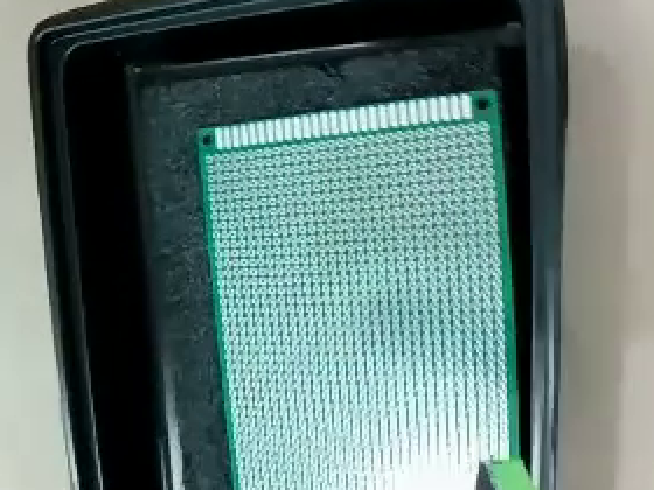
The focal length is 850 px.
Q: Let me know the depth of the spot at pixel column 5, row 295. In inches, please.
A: 10.7 inches
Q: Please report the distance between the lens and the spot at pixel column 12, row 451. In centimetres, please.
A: 28.2 centimetres
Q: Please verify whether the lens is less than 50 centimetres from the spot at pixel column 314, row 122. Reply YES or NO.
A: YES
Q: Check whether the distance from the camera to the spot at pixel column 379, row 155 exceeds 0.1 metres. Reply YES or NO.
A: YES
